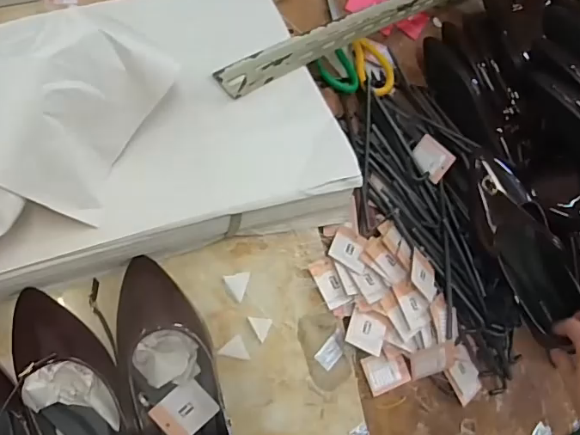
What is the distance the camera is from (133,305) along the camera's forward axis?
429 mm

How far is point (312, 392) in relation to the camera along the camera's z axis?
47.7cm

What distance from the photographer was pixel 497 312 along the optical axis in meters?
0.56

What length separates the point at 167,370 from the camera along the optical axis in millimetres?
411

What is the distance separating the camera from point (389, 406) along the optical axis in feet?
1.67

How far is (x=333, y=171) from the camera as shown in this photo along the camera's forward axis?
487mm

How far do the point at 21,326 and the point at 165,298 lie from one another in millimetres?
127

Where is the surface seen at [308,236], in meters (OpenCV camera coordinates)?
(0.019, 0.018, 0.533)

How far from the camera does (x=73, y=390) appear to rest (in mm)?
385

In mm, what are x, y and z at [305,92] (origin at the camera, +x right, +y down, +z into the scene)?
(18, -124, 518)

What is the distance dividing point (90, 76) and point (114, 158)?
2.83 inches

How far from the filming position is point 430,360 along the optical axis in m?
0.53

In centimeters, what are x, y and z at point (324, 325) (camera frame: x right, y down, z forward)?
(3.5, 10.2, 50.4)

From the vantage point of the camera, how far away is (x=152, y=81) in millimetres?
413
